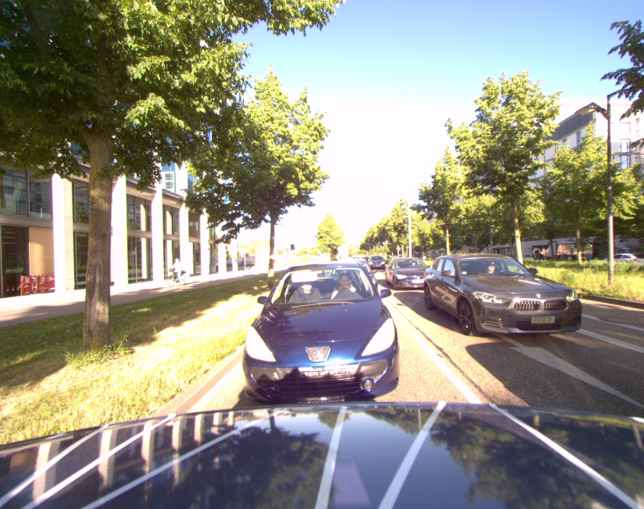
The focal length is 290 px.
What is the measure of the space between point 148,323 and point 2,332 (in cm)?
339

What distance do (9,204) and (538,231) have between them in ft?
179

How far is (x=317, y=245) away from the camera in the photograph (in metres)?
53.2

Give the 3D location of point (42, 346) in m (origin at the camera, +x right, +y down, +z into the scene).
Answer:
(-5.51, 1.84, 6.20)

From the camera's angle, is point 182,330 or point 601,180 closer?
point 182,330

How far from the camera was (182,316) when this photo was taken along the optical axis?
8.81m

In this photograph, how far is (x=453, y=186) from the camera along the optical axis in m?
21.7

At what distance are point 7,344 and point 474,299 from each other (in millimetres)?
9339

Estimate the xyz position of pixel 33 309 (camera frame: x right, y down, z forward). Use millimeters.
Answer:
(-10216, 1982, 11166)

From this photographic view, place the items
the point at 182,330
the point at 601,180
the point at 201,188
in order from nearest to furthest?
1. the point at 182,330
2. the point at 201,188
3. the point at 601,180

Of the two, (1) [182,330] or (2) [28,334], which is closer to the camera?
(1) [182,330]

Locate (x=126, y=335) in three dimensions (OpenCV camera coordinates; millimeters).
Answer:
(-4328, 1820, 6796)

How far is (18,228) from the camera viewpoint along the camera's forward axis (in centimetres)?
1582

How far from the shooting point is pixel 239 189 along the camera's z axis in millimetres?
12034

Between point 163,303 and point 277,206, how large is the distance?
21.0 ft

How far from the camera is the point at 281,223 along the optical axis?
15.3 metres

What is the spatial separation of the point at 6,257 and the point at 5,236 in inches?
40.2

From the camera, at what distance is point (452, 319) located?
5.87m

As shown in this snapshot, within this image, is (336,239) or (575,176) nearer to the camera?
(575,176)

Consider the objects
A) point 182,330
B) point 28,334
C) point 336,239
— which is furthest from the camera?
point 336,239

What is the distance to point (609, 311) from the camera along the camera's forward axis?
22.9 ft

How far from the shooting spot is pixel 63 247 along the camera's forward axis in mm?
15927

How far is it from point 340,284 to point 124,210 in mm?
20337
